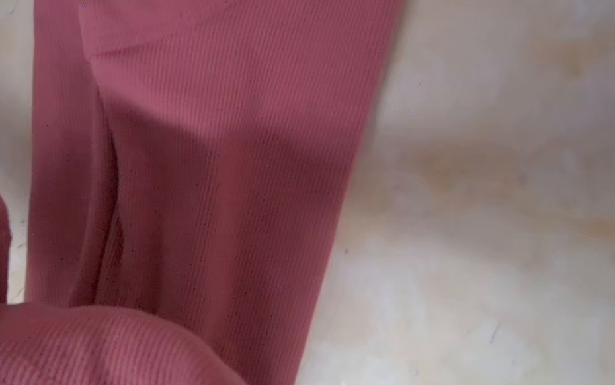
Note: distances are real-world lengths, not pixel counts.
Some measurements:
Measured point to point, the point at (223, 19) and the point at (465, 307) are 139 mm apart.
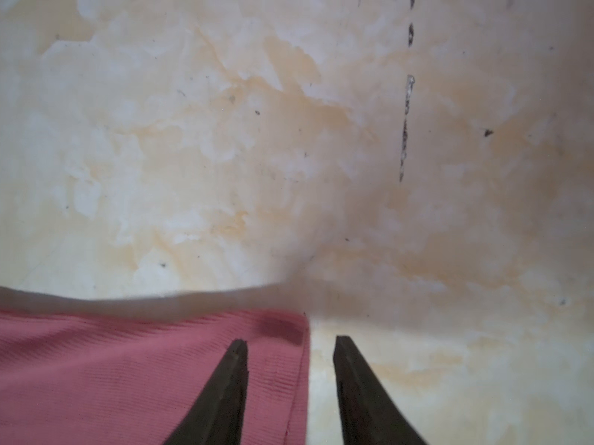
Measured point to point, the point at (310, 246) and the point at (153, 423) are 120 mm apart.
